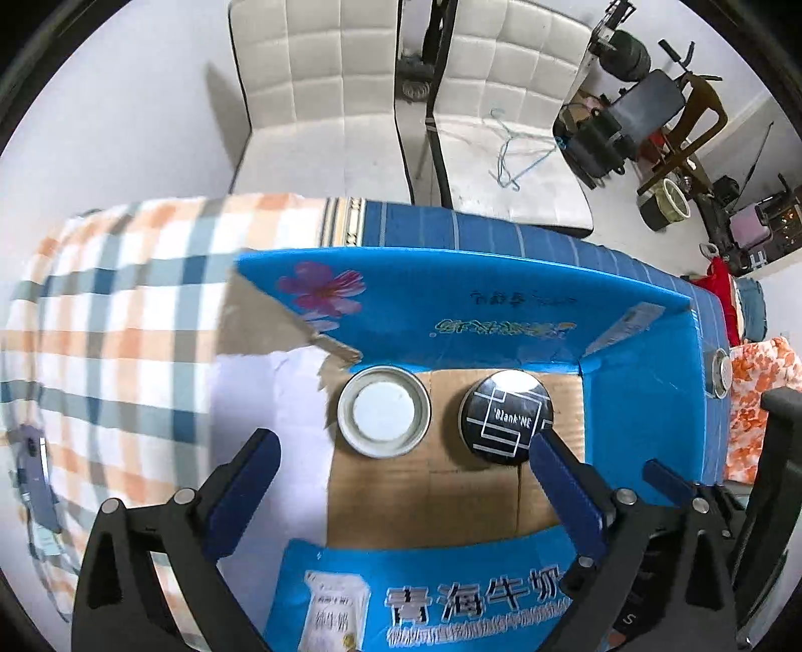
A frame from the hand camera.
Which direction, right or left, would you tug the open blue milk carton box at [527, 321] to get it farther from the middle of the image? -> right
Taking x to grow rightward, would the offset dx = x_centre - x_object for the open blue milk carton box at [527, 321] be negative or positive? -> negative
